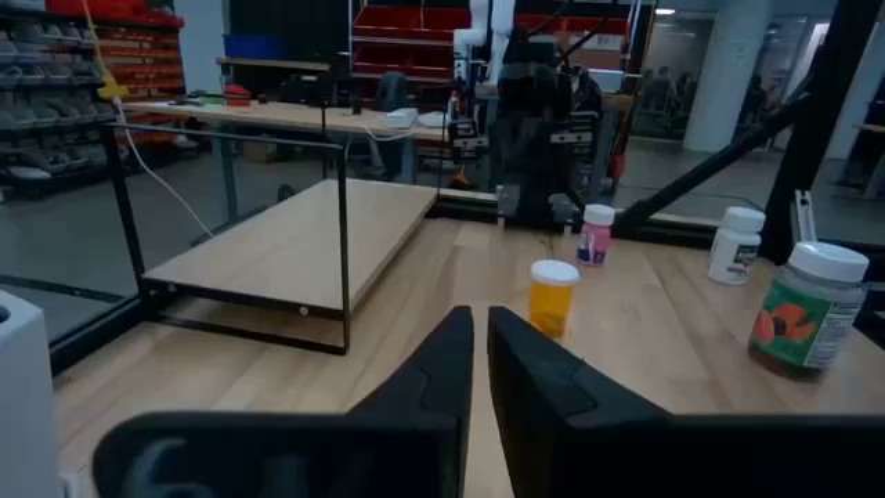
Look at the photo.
Along the tool axis, the amber bottle sits beyond the tool tip by 0.280 m.
Aligning the TCP with the amber bottle requires a shift to the right.
